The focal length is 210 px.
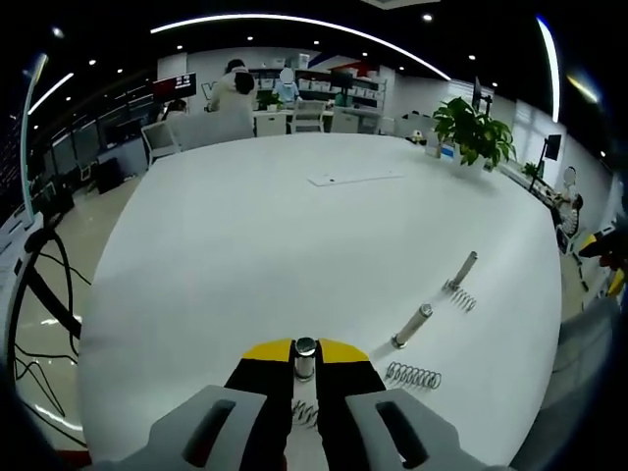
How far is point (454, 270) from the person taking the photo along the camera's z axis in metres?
0.25

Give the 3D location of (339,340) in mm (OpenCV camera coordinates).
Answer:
(28, 87, 175)

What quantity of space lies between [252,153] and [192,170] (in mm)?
208

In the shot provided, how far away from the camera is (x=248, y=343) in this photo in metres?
0.17

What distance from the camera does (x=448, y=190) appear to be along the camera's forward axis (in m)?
0.49

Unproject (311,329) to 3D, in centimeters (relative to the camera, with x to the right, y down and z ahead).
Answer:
(0.3, 7.9, 18.3)

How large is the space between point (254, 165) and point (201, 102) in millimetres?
5458

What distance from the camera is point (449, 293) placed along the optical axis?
8.40 inches

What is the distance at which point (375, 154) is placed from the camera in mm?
692

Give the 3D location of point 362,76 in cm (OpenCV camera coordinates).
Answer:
(158.7, -496.9, 443.3)

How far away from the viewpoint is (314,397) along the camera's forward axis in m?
0.13

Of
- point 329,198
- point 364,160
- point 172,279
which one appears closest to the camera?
point 172,279

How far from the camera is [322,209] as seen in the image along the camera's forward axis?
349 millimetres

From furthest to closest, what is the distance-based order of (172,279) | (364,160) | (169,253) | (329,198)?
1. (364,160)
2. (329,198)
3. (169,253)
4. (172,279)

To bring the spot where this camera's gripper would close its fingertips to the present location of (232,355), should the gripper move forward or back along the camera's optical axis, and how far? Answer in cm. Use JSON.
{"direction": "forward", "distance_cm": 4.0}

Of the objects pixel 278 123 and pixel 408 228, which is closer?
pixel 408 228

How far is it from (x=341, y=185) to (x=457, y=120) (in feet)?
1.96

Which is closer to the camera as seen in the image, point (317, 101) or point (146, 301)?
point (146, 301)

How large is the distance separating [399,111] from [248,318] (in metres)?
7.39

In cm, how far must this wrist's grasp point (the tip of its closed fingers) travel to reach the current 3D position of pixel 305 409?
7.0

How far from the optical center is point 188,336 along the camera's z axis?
163 mm

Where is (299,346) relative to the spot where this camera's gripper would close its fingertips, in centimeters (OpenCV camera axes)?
(-0.8, -0.4, -1.3)

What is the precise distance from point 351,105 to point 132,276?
14.540ft

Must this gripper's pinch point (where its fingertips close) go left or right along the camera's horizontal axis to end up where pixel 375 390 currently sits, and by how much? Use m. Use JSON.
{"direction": "right", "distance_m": 0.021}

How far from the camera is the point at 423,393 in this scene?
0.417ft

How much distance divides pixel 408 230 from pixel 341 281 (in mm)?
168

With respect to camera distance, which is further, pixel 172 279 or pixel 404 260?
pixel 404 260
